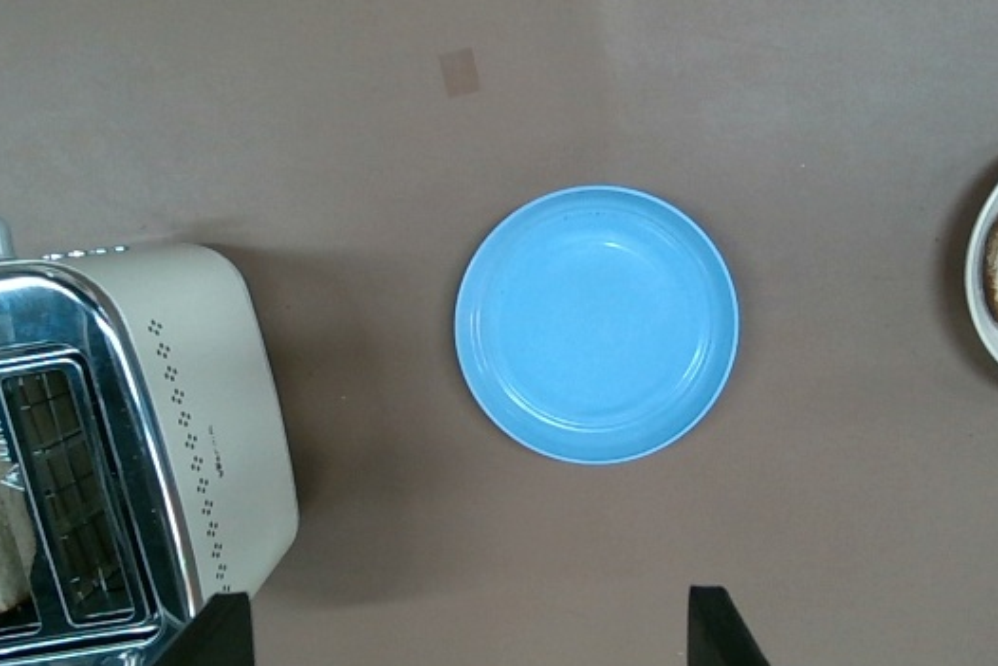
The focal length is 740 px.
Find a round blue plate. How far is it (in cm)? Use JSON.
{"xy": [598, 310], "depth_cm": 53.0}
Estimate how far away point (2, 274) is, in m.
0.359
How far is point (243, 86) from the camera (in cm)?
51.6
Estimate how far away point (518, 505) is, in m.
0.565
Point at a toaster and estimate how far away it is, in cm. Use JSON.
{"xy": [112, 367], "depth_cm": 36.6}
